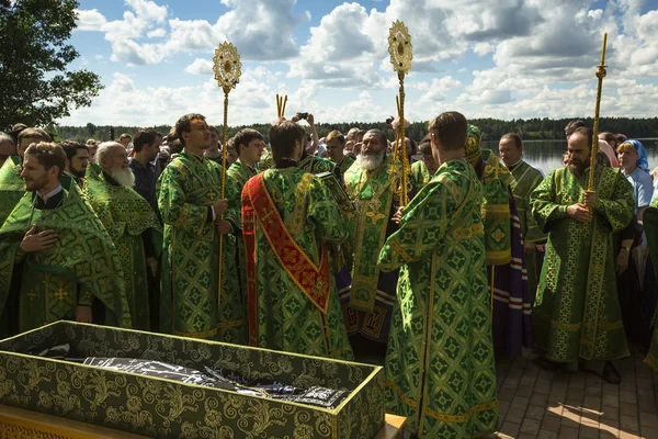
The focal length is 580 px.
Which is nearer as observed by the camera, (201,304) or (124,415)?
(124,415)

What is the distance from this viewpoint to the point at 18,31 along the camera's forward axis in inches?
800

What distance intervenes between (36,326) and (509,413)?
3384 millimetres

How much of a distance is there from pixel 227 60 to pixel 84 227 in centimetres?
203

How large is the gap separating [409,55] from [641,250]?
11.6 ft

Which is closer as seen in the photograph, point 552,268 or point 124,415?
point 124,415

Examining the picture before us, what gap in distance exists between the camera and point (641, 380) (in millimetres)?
4965

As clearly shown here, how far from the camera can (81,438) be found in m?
2.28

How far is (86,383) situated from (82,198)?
1.84 m

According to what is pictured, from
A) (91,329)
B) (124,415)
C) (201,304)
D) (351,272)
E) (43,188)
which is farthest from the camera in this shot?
(351,272)

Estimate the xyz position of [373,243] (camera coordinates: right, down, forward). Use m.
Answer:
(0.43, 0.23, 5.58)

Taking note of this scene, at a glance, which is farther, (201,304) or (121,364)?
(201,304)

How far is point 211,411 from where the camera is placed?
6.89ft

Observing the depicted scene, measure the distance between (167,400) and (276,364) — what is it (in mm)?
511

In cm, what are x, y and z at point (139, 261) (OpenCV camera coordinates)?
(-168, 38, 516)

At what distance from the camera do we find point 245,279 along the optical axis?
5195 millimetres

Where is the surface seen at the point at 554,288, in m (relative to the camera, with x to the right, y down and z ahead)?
(2.01, 0.61, 5.16)

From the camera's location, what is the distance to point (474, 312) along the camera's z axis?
363 cm

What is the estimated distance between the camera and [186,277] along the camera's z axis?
473cm

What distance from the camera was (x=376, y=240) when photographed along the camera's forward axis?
5.56 metres

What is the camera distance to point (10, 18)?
2077 cm

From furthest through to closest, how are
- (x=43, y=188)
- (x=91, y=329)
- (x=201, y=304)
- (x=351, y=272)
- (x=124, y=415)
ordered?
1. (x=351, y=272)
2. (x=201, y=304)
3. (x=43, y=188)
4. (x=91, y=329)
5. (x=124, y=415)

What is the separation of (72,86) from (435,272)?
22.4m
